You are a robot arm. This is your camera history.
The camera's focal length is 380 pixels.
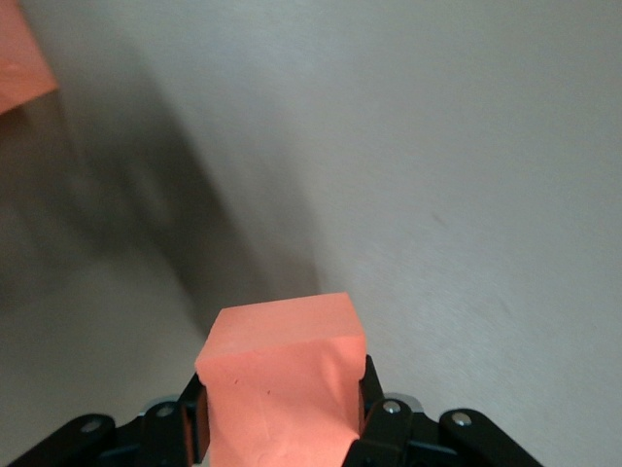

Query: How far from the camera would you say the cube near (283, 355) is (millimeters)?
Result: 129
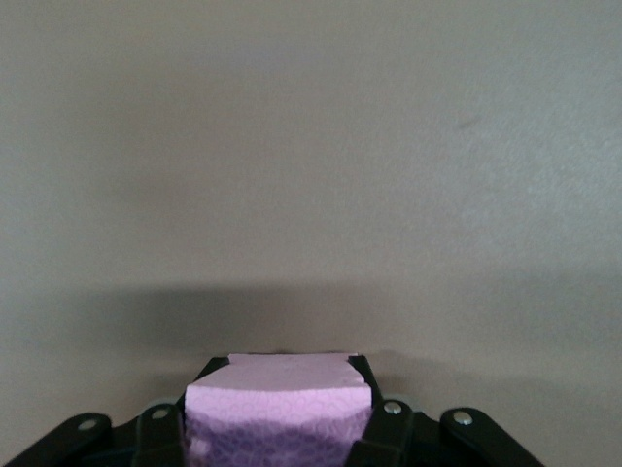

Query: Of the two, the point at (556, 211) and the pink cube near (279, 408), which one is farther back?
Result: point at (556, 211)
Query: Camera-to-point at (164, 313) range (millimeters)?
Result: 191
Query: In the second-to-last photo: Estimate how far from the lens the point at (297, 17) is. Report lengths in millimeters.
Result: 216
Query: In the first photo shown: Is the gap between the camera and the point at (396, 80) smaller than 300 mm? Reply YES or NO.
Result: YES
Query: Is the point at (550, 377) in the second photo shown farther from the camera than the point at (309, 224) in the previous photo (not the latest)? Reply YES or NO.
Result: NO
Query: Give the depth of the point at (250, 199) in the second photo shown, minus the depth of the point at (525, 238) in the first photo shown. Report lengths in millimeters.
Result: -35
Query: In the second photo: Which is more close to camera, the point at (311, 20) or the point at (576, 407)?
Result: point at (576, 407)
